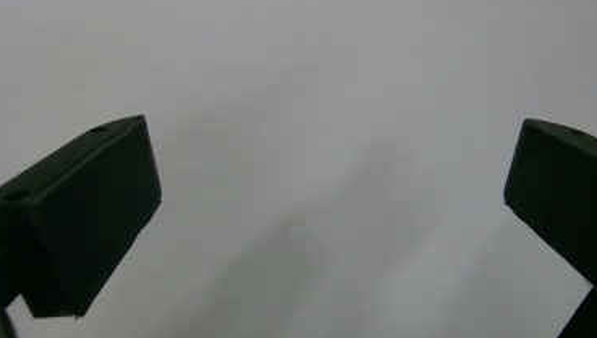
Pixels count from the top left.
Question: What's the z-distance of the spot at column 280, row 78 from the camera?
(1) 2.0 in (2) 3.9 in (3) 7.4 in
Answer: (3) 7.4 in

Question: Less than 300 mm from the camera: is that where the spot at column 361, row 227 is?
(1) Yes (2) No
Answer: (1) Yes

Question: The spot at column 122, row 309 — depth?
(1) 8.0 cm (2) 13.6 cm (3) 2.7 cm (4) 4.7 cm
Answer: (2) 13.6 cm

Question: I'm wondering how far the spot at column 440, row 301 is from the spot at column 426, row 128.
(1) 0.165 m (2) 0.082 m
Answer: (2) 0.082 m

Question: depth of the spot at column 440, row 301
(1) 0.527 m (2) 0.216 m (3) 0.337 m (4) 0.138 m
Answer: (4) 0.138 m

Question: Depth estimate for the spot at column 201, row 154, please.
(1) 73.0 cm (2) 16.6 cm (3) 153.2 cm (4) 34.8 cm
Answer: (2) 16.6 cm

